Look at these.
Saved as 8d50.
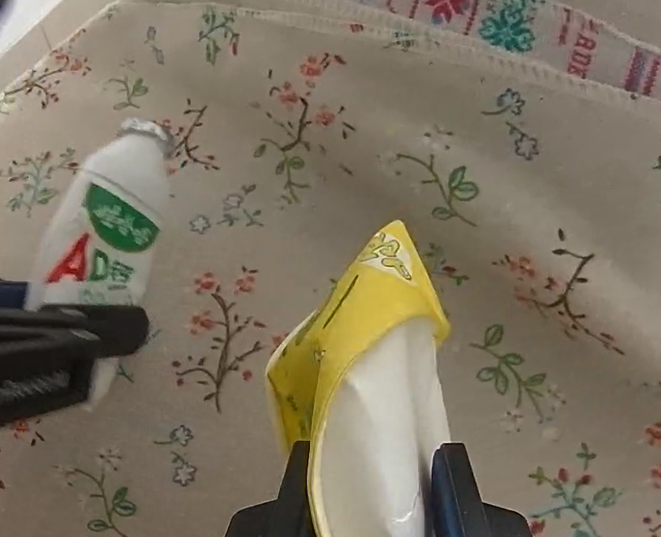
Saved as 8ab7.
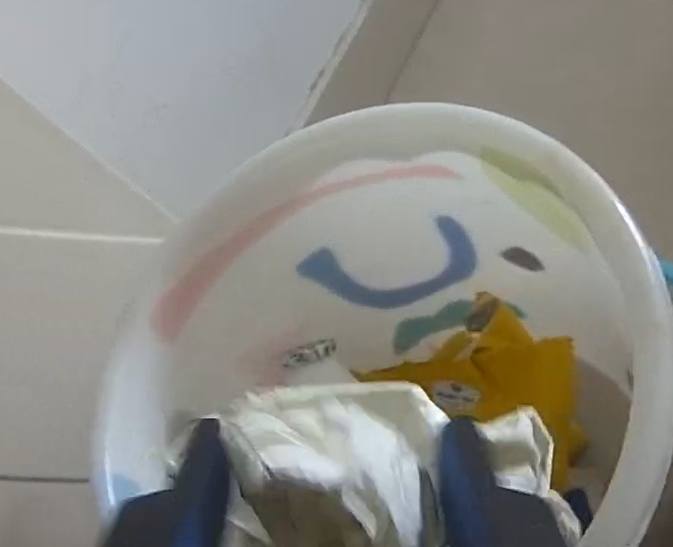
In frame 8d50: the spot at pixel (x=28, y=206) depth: 22 cm
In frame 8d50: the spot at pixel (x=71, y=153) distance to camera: 23 cm
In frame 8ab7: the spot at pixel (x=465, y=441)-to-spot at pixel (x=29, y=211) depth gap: 16 cm
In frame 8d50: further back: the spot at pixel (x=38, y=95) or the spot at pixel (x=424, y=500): the spot at pixel (x=38, y=95)
